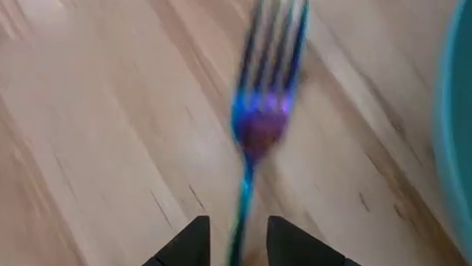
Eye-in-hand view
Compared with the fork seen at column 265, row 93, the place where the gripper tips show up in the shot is lower.
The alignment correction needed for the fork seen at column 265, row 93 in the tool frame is 1.2 cm right and 4.0 cm up.
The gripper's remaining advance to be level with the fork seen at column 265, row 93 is 5.2 cm.
